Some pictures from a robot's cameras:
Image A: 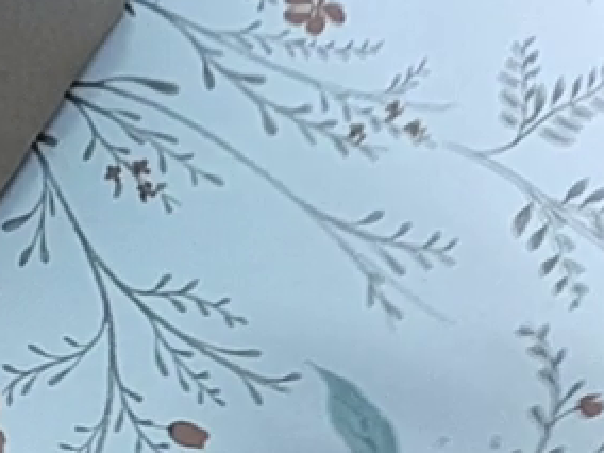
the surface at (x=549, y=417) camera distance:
149 mm
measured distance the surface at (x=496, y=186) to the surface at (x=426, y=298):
30 mm
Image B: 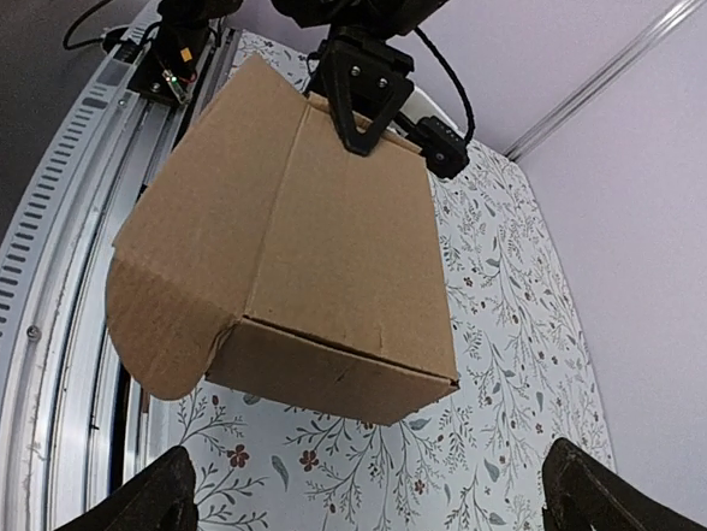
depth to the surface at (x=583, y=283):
733 mm
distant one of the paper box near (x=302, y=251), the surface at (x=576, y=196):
the surface at (x=576, y=196)
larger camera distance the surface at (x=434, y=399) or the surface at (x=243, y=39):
the surface at (x=243, y=39)
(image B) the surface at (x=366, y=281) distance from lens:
172 mm
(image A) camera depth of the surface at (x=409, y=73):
164 mm
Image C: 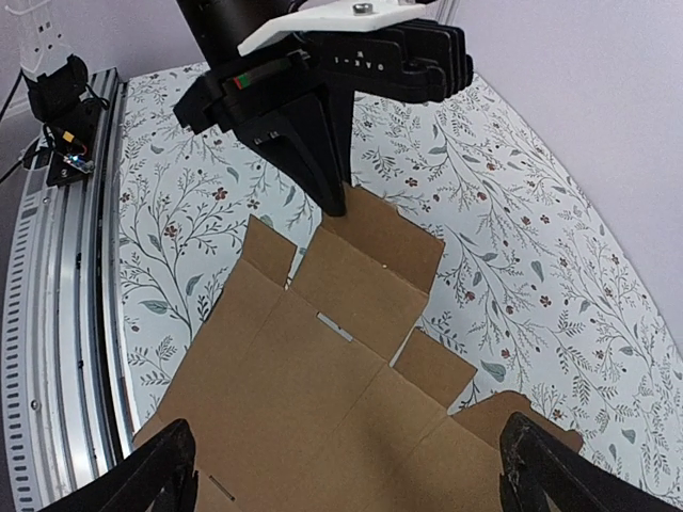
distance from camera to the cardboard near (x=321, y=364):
238 mm
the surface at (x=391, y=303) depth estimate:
220 mm
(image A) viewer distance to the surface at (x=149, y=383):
148 mm
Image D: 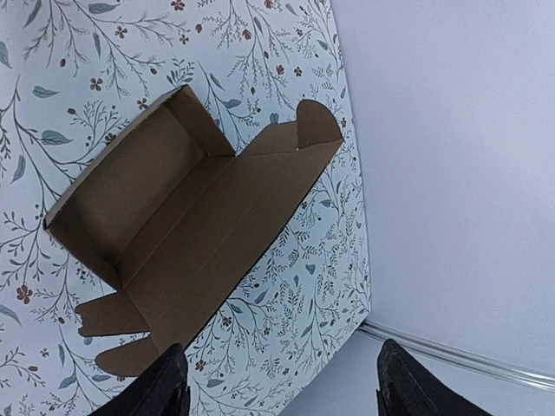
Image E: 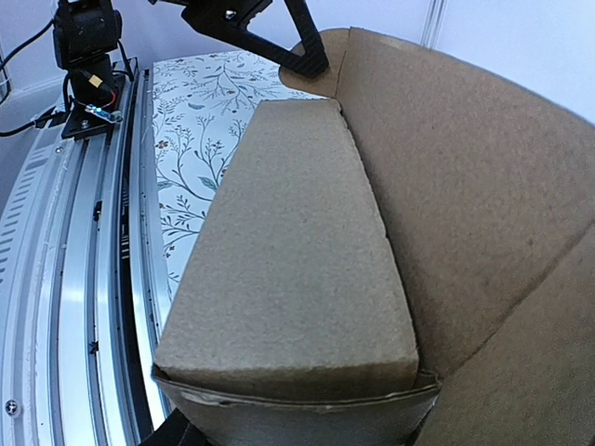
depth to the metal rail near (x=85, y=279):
186 mm
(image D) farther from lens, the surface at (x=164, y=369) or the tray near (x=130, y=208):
the tray near (x=130, y=208)
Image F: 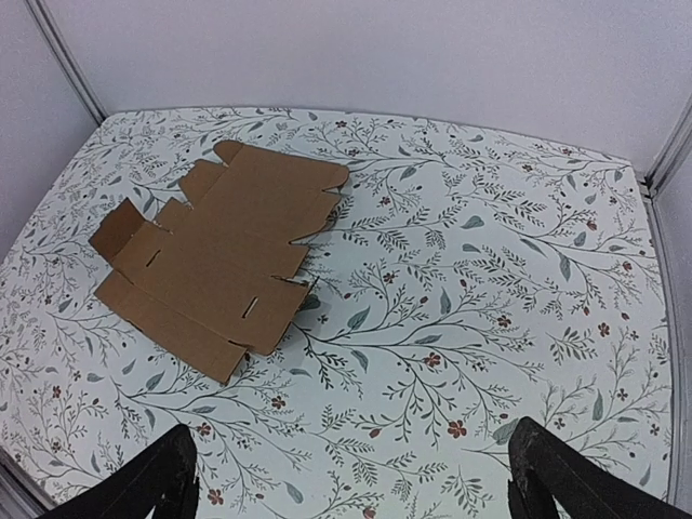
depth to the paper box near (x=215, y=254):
456 mm
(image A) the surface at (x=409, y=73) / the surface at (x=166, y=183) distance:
61 mm
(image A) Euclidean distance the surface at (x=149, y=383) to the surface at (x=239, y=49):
77 mm
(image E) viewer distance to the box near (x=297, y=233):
78 mm
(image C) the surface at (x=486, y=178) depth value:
508 mm
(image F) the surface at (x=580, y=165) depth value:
479 mm
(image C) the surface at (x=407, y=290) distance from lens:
214 mm
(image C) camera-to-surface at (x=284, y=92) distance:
152 mm
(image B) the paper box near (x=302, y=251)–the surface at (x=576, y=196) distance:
810 mm
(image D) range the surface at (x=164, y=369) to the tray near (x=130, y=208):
241 mm
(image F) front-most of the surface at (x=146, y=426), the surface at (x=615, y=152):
the surface at (x=146, y=426)
